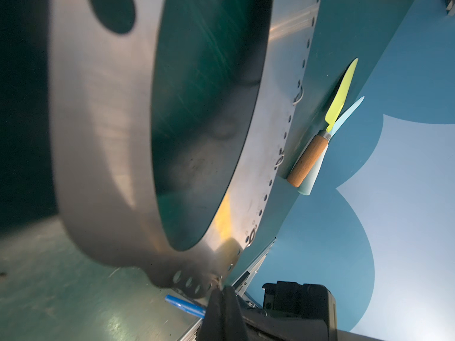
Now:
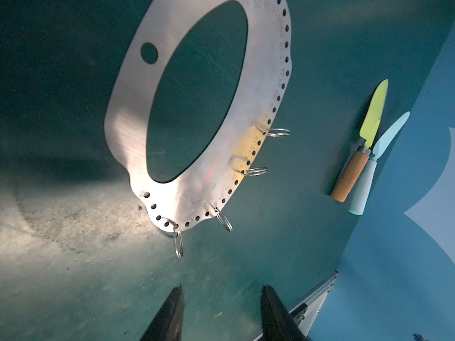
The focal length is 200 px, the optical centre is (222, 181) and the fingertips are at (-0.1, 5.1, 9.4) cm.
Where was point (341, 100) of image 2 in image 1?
[320, 77]
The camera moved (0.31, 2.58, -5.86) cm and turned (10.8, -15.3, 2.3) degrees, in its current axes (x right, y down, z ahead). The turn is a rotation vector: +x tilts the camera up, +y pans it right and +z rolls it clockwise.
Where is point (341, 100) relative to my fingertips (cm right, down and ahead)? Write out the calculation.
Match in image 1: (320, 77)
Lens distortion: small
Without the rotation = (320, 77) rotated by (-10.8, 15.3, -2.3) degrees = (381, 102)
Shift in x = 381 - 341 = 40 px
Pixels from centre = 381 - 222 = 159 px
Depth = (focal length × move right - pixels from centre × move ahead) / shift = (200 × 0.31 - 159 × (-5.86)) / 40 = (62 - (-931.74)) / 40 = 993.74 / 40 = 24.8 cm
Right of the camera ≈ 14.8 cm
Down from the camera ≈ -9.4 cm
From the fingertips = (right, down, depth) - fingertips = (14.8, -9.4, 24.8) - (-0.1, 5.1, 9.4) = (14.9, -14.5, 15.4) cm
If I closed now, would that point be between the fingertips? no
